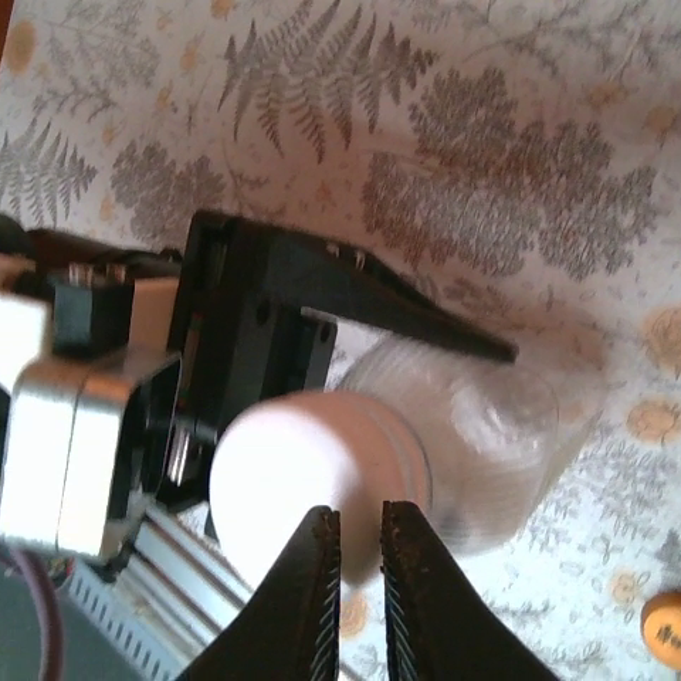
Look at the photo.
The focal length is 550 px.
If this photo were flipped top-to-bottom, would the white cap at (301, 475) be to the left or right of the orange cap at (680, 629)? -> left
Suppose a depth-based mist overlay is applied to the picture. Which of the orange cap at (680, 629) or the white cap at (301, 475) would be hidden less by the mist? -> the white cap
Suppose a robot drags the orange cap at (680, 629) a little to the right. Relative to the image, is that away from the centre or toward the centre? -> away from the centre
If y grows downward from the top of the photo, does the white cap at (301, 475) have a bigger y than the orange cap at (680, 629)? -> no
